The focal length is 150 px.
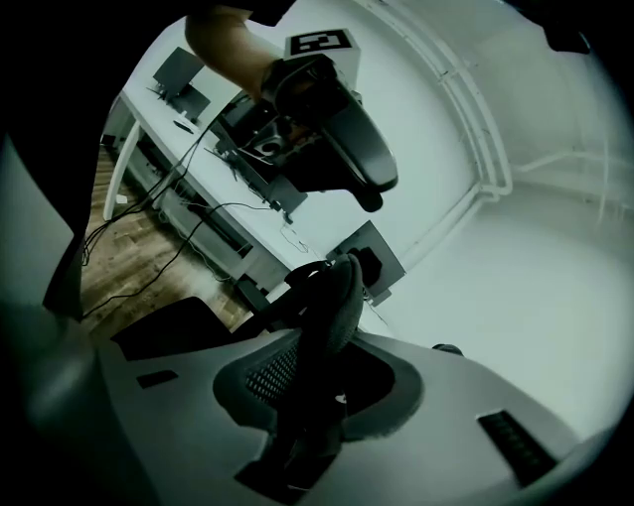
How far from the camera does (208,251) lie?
131.1cm

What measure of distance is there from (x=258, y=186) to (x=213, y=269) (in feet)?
2.839

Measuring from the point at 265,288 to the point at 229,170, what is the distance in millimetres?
1037

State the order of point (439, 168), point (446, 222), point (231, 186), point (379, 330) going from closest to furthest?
point (231, 186) < point (379, 330) < point (439, 168) < point (446, 222)

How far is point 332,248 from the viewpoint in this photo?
1.441 metres

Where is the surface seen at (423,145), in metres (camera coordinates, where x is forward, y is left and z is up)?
(1.154, -1.091, 1.111)

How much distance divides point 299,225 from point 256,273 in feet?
2.003

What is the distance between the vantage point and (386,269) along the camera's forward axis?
1269 millimetres

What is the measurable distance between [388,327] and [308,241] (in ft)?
3.958

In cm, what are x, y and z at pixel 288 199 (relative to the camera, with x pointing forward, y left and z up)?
(113.6, 22.2, 41.7)

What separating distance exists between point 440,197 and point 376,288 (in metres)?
1.281

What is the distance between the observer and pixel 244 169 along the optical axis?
95.5 cm

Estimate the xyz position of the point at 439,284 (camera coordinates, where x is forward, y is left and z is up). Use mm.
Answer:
(1305, -1287, -328)

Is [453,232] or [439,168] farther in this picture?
[453,232]

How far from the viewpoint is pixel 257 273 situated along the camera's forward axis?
1.383 m

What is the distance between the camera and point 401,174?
125.7cm

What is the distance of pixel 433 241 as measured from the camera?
1504mm

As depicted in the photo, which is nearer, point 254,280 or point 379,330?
point 379,330

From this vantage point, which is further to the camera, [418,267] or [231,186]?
[418,267]

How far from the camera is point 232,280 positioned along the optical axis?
4.392ft

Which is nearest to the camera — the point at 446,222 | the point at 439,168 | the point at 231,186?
the point at 231,186

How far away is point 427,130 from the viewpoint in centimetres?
109.2

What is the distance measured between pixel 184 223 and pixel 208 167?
38.72 inches
